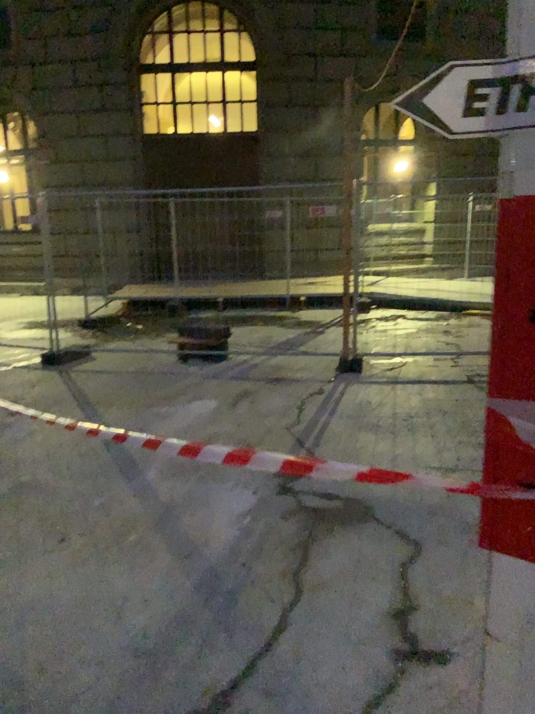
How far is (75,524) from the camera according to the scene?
3.12 metres

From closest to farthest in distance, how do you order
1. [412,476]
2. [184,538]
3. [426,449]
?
[184,538] < [412,476] < [426,449]

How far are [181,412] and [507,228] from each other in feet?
14.2

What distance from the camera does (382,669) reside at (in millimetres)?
2043

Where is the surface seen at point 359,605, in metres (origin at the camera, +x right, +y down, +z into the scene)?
(0.38, 1.03, 2.40)

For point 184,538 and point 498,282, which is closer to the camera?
point 498,282

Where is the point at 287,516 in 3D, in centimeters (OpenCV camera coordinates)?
(11, 89, 318)

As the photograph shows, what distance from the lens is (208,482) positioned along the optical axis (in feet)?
12.0

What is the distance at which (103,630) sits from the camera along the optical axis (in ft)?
7.42

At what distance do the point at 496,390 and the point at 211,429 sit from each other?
3.88 meters

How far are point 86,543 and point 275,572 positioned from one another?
0.97 meters

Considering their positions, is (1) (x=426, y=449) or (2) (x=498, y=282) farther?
(1) (x=426, y=449)

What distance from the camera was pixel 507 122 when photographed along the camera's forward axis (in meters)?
0.74

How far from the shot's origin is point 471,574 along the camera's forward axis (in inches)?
97.4

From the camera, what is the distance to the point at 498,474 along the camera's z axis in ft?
2.74

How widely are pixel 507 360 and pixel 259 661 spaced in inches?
68.0

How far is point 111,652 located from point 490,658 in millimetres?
1652

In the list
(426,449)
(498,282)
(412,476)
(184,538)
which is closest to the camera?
(498,282)

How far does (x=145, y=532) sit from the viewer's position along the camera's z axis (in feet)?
9.92

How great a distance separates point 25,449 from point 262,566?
2382 mm

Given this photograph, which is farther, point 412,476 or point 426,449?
point 426,449

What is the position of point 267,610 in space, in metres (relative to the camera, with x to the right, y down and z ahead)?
(0.00, 1.05, 2.37)

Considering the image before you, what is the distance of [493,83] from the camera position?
73 cm
